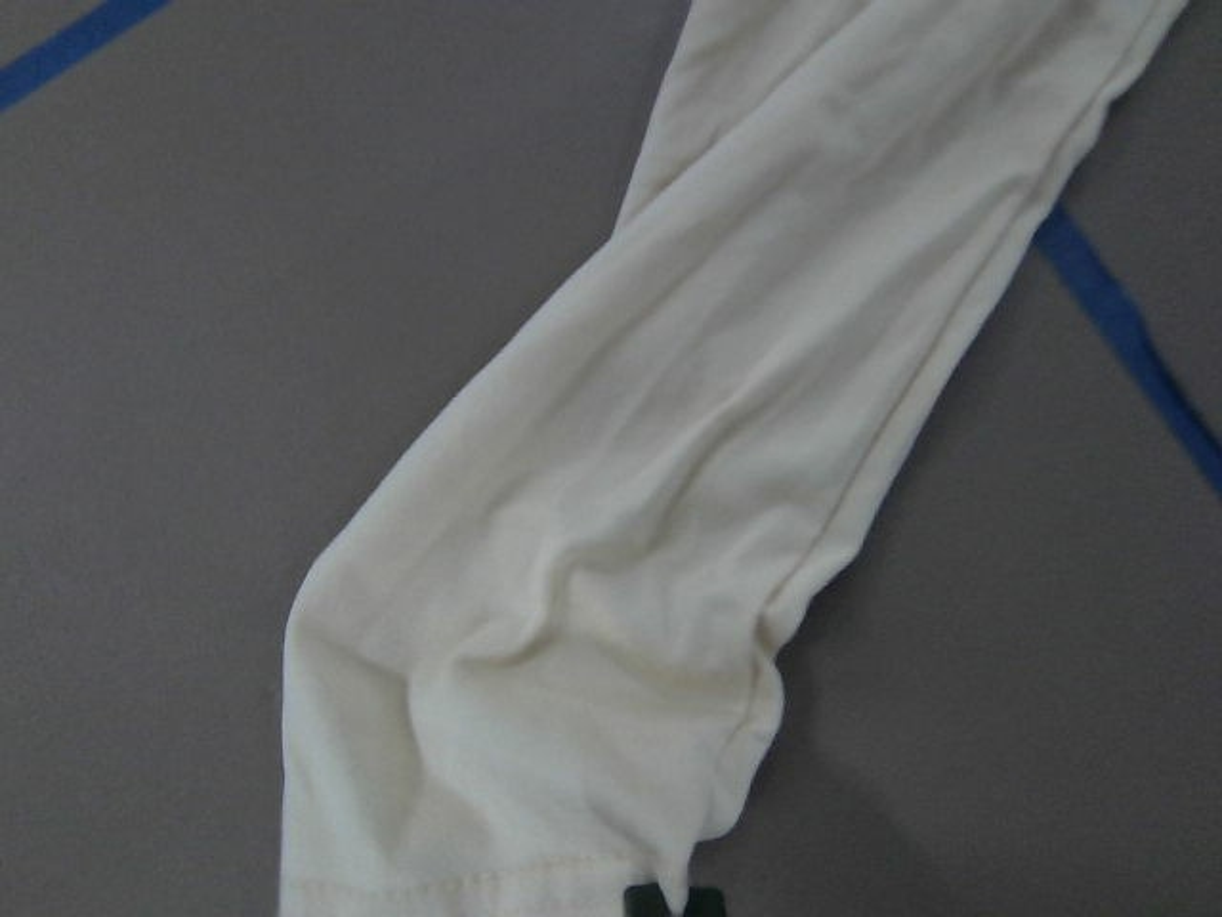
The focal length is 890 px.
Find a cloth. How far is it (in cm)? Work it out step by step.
Pixel: (531, 686)
Edges: (514, 338), (863, 530)
Size in pixels = √((863 - 514)² + (530 - 338)²) = 398 px
Real size ≈ 8.4 cm
Distance from the camera = focal length · real size / size in pixels = 890 · 8.4 / 398 = 18.8 cm
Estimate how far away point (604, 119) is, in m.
0.20
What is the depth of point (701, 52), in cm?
19.8
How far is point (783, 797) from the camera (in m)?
0.18
